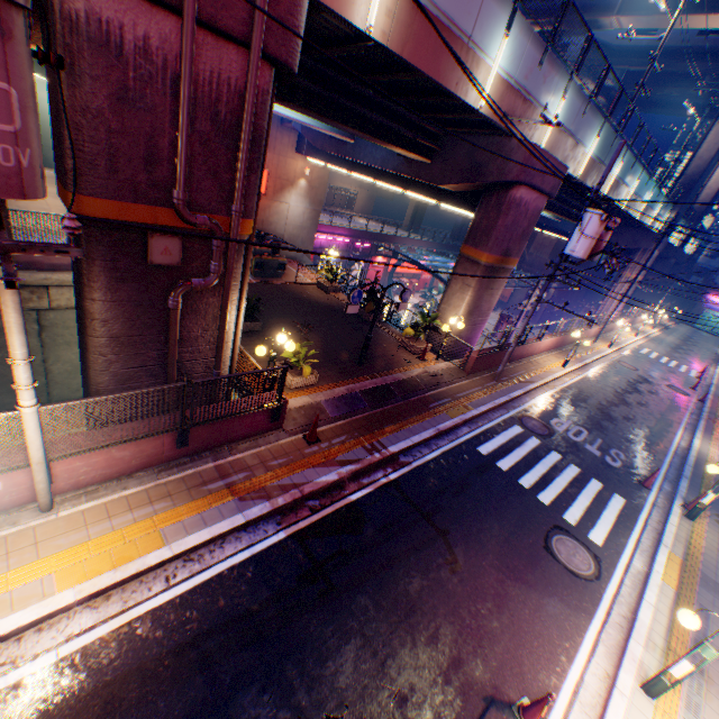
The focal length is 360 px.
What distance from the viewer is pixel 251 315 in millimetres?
14250

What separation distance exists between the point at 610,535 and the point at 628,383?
1644 cm

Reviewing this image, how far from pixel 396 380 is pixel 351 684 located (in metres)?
9.27

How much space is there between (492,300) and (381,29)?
40.5ft

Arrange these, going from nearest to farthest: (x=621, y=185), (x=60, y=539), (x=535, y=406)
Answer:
1. (x=60, y=539)
2. (x=535, y=406)
3. (x=621, y=185)

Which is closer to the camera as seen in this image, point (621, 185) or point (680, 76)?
point (621, 185)

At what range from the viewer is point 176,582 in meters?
6.20

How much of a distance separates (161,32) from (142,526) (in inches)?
322

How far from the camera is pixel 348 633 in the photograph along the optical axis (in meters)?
6.26

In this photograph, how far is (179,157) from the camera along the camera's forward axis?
620cm

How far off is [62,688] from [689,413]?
93.4ft

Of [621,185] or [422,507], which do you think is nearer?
[422,507]

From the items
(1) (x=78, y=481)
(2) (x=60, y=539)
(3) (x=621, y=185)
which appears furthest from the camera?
(3) (x=621, y=185)

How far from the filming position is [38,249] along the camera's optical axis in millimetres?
3035

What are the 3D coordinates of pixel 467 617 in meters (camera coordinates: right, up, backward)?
(2.14, -5.08, -7.08)

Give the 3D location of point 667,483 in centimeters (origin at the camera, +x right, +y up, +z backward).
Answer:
(1164, -469, -1357)

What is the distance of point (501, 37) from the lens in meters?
10.6

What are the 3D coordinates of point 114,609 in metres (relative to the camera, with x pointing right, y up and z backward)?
(-3.84, -3.91, -5.62)

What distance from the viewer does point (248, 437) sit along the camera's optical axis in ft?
30.3

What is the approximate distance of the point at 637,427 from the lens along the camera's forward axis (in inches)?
682

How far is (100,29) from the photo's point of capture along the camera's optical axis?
5.03 m

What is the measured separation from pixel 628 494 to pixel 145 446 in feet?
48.1

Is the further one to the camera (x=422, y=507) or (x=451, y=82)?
(x=451, y=82)
